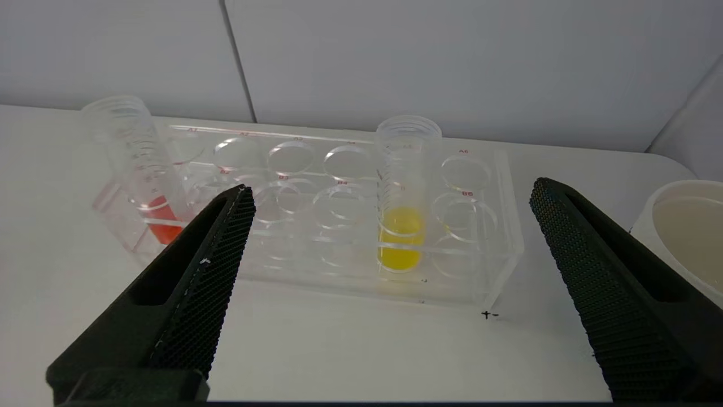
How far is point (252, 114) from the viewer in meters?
0.379

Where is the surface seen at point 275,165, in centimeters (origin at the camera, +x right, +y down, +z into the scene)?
(-6.0, -2.9, 24.8)

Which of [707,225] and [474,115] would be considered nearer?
[707,225]

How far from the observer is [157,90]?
36.7cm

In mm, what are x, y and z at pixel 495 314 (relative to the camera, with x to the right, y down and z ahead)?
(86, 70, 241)

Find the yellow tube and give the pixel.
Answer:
[404,198]

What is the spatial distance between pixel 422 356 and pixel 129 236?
23.2 centimetres

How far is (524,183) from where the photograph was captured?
31.7cm

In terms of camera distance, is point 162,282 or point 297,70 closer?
point 162,282

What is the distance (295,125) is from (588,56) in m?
0.271

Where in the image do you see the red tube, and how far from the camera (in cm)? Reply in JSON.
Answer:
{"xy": [144, 169], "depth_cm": 19.9}

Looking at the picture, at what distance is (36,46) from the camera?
34.2cm

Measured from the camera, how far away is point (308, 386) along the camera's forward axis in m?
0.213

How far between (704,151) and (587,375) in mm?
238

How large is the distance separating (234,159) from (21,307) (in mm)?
171

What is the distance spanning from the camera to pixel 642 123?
0.341 m

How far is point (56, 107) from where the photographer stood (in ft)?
1.305

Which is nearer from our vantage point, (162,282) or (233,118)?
(162,282)

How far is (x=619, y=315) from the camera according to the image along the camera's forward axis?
0.080 meters
